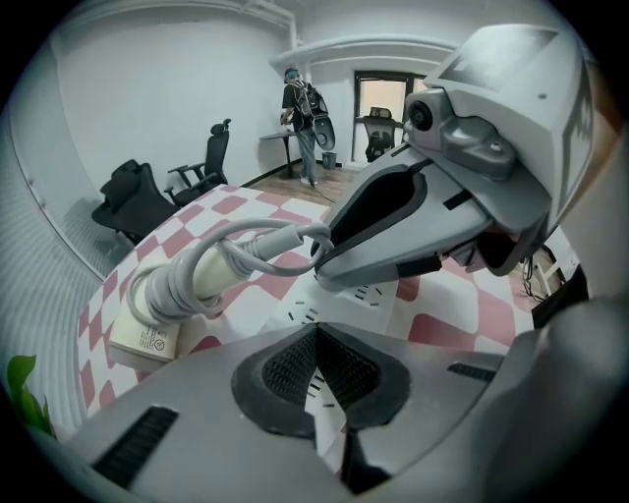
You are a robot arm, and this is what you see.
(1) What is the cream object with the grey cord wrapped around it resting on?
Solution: It is resting on the table with the checked cloth.
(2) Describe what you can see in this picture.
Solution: Two grey robot grippers with black pads are over a table with a red-and-white checked cloth, where a cream object with a wrapped grey cord and a white power strip lie, with office chairs and a person in the room behind.
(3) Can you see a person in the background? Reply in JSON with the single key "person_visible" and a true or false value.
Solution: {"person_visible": true}
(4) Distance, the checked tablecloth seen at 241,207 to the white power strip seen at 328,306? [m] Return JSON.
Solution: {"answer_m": 0.285}
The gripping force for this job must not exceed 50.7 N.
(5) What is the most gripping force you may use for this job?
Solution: The most gripping force I may use is 50.7 N.
